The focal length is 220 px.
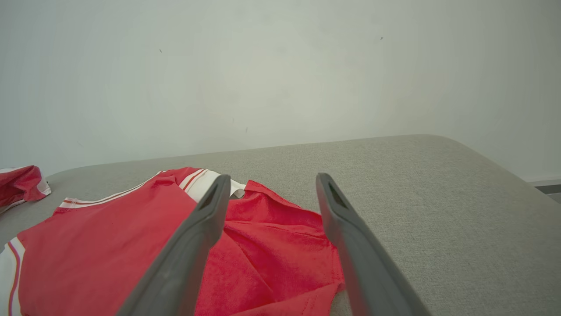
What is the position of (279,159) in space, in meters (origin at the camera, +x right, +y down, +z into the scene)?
(-0.005, -0.030, 0.418)

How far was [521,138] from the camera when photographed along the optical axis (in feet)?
1.95

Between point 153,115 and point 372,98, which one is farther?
point 153,115

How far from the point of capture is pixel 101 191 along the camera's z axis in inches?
15.42

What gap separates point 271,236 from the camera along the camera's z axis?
23.1 cm

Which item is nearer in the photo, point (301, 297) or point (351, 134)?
point (301, 297)

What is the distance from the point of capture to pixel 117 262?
0.712 ft

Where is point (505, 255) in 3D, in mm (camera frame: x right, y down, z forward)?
(221, 79, 200)

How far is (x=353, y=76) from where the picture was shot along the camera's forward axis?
0.56 meters

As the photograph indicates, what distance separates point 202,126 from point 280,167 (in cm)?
37.2

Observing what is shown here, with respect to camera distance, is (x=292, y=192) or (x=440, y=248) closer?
(x=440, y=248)

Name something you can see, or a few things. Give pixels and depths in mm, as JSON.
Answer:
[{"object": "rumpled hem", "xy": [280, 237], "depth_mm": 233}]

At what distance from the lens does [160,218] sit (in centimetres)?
24.9

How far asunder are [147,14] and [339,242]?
708 mm

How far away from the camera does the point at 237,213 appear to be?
0.857ft

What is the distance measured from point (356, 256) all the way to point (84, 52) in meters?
0.84

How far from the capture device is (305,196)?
1.007ft

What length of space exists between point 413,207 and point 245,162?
29.5 centimetres
